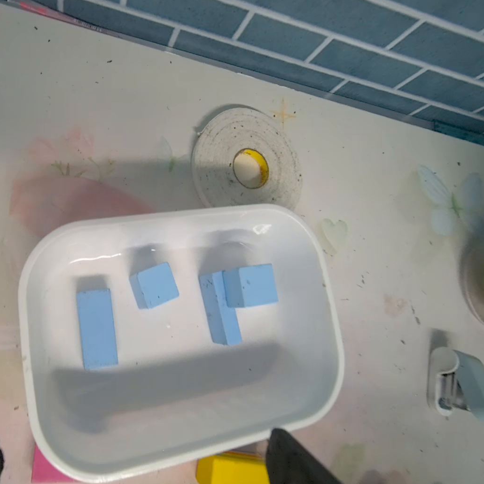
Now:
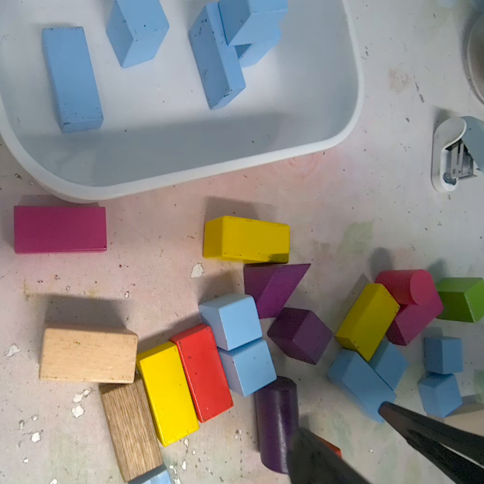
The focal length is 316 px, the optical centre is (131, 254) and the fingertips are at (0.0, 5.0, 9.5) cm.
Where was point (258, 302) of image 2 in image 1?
out of view
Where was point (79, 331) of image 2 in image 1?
out of view
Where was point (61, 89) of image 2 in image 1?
[86, 341]
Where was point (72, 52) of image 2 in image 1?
[99, 310]
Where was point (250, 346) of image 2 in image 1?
out of view
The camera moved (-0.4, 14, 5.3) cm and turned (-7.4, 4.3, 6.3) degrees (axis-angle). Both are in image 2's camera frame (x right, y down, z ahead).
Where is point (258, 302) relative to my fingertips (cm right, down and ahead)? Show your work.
Match in image 1: out of view, so can't triangulate
Estimated depth ≈ 24.5 cm
Right of the camera ≈ 9.9 cm
Down from the camera ≈ 3.5 cm
Offset = (right, down, depth) − fingertips = (9.9, 3.5, 24.5) − (0.0, 5.0, 9.5) = (9.9, -1.5, 15.0) cm
Between the fingers? no
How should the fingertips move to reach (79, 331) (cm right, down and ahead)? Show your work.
Match in image 1: out of view, so can't triangulate
Estimated depth ≈ 19.6 cm
Right of the camera ≈ -3.2 cm
Down from the camera ≈ 4.4 cm
Offset = (right, down, depth) − fingertips = (-3.2, 4.4, 19.6) − (0.0, 5.0, 9.5) = (-3.2, -0.6, 10.1) cm
Between the fingers? no
